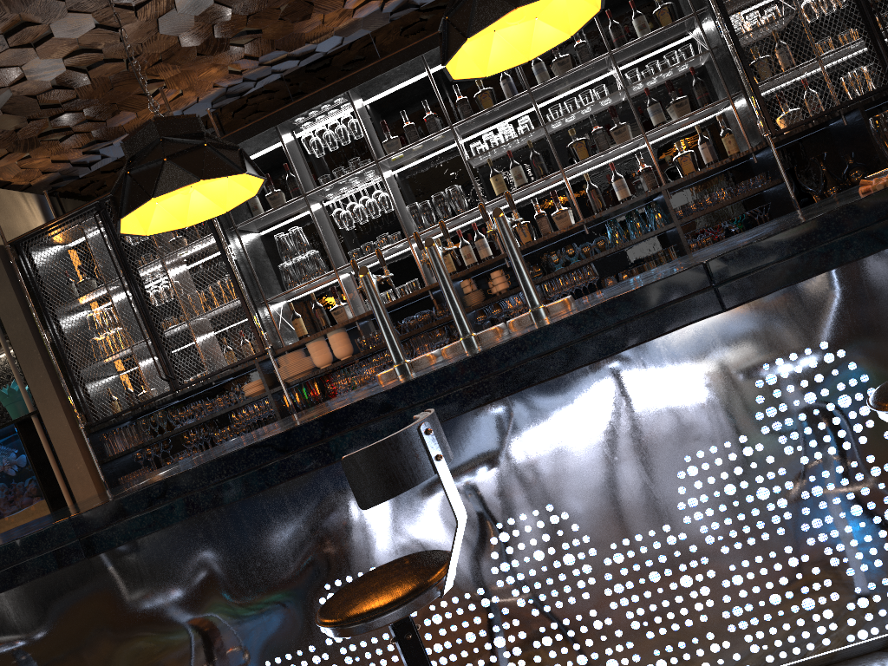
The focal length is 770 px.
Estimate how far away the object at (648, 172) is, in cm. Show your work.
Opposite edges: (638, 153), (652, 190)
True span ≈ 26.5 cm
Span in the image = √((652 − 638)² + (190 − 153)²) = 40 px
Distance = focal length × true span / span in the image = 770 × 26.5 / 40 = 510.1 cm
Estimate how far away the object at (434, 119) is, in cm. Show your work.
Opposite edges: (424, 99), (437, 133)
True span ≈ 25.0 cm
Span in the image = √((437 − 424)² + (133 − 99)²) = 36 px
Distance = focal length × true span / span in the image = 770 × 25.0 / 36 = 534.7 cm
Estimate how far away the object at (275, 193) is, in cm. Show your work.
Opposite edges: (266, 174), (282, 206)
True span ≈ 25.8 cm
Span in the image = √((282 − 266)² + (206 − 174)²) = 36 px
Distance = focal length × true span / span in the image = 770 × 25.8 / 36 = 551.8 cm
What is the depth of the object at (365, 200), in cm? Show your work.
Opposite edges: (361, 184), (369, 219)
True span ≈ 25.6 cm
Span in the image = √((369 − 361)² + (219 − 184)²) = 36 px
Distance = focal length × true span / span in the image = 770 × 25.6 / 36 = 547.6 cm
